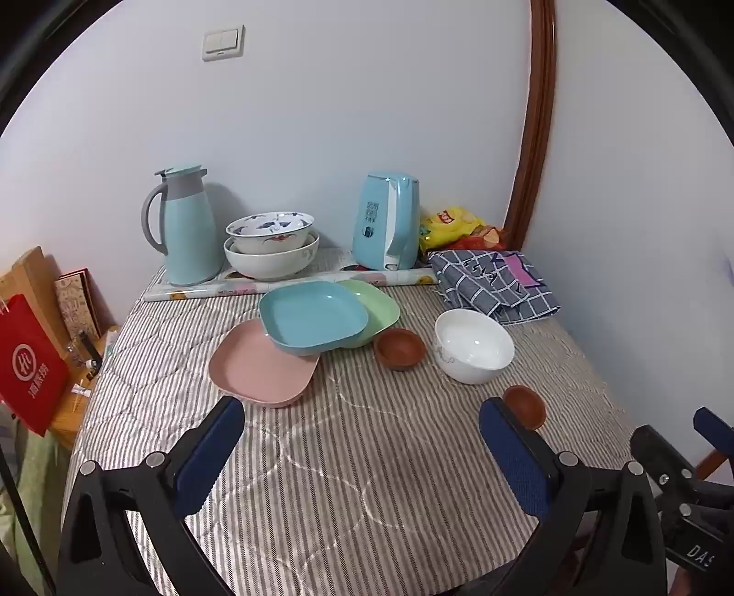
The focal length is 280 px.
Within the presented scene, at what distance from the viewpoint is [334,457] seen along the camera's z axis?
28.1 centimetres

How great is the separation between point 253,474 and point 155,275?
0.540 metres

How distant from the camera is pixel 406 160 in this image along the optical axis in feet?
1.970

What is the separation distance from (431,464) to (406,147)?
2.119 feet

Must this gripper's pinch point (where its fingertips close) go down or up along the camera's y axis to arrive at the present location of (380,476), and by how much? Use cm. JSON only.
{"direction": "down", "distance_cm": 13.4}

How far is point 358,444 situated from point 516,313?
41.7cm

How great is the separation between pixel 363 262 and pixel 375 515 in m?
0.482

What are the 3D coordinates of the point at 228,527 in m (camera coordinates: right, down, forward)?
(-0.133, 0.208, 0.199)

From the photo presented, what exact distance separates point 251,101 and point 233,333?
49.2 cm

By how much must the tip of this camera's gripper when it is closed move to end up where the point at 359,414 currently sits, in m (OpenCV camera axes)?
(-0.002, 0.082, 0.199)

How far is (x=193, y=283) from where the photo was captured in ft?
1.657

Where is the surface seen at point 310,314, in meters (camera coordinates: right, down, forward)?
(-0.076, -0.006, 0.414)

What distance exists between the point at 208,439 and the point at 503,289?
0.582 m

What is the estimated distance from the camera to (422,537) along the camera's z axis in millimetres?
214

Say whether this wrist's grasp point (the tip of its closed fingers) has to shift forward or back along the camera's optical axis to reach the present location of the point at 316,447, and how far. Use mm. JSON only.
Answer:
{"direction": "forward", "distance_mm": 159}

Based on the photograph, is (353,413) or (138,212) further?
(138,212)

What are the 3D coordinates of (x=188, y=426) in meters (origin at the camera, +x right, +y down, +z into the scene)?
(-0.213, 0.133, 0.281)

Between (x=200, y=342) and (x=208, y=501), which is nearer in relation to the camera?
(x=208, y=501)

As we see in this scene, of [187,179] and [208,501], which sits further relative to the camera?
[187,179]

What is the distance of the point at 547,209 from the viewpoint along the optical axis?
0.627 m

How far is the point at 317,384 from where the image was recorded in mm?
361

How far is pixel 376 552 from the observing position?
0.201 m

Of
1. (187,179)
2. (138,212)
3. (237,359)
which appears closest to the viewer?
(237,359)

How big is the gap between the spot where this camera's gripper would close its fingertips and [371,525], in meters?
0.194

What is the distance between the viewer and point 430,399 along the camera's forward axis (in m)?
0.353

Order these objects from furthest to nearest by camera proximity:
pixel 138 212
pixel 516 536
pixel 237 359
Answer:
pixel 138 212
pixel 237 359
pixel 516 536

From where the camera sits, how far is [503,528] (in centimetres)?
21.4
